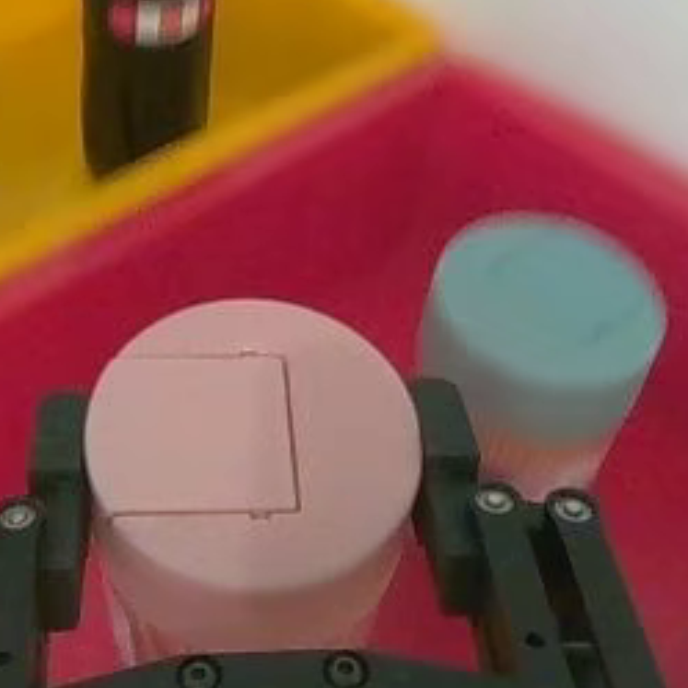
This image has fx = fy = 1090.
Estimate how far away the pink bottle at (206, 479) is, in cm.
14.9
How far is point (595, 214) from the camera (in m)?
0.308
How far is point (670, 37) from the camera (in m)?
0.305
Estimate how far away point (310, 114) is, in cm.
31.1
